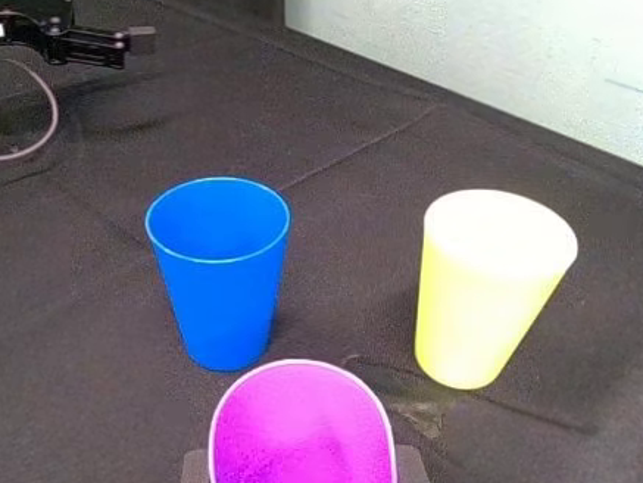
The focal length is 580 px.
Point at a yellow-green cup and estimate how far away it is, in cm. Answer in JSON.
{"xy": [470, 287], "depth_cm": 23.6}
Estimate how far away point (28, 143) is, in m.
0.467
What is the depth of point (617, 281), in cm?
34.9
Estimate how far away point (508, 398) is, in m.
0.285
